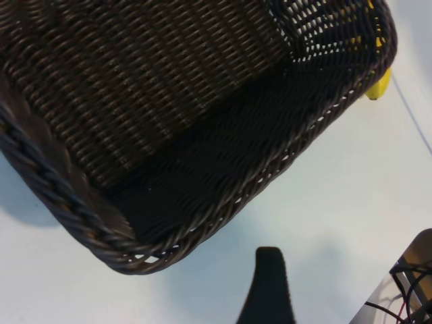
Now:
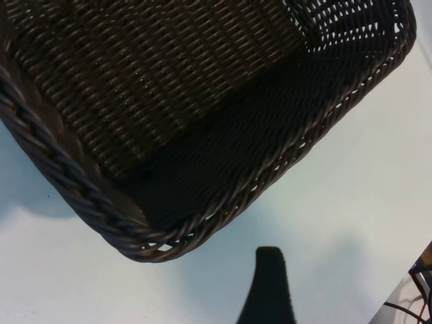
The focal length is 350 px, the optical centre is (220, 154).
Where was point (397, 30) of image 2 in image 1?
[379, 44]
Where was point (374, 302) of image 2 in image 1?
[354, 304]
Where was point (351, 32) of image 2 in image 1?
[335, 44]
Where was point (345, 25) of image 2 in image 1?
[330, 38]
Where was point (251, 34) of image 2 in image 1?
[238, 44]
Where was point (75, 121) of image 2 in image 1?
[63, 131]
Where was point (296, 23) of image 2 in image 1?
[282, 34]
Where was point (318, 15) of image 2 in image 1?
[304, 26]
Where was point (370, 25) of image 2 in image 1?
[353, 39]
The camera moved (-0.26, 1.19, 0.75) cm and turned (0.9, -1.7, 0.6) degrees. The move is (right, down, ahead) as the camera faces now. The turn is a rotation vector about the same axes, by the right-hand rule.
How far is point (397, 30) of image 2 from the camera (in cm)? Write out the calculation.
Same point in image 1: (379, 44)
Lens distortion: small
Corrected for the turn = (379, 44) rotated by (-0.9, 1.7, -0.6) degrees = (390, 47)
Disparity in y = 47 - 30 = 17 px
Pixels from centre = 47 - 154 = -107 px
Depth = (focal length · move down - pixels from centre · move ahead) / disparity = (350 · 1.19 - (-107) · 0.75) / 17 = (416.5 - (-80.25)) / 17 = 496.75 / 17 = 29.2 cm
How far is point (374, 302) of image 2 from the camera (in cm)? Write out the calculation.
Same point in image 1: (354, 304)
Lens distortion: small
Corrected for the turn = (354, 304) rotated by (-0.9, 1.7, -0.6) degrees = (369, 311)
Disparity in y = 311 - 302 = 9 px, too small to triangulate
Depth by eye ≈ 35.2 cm
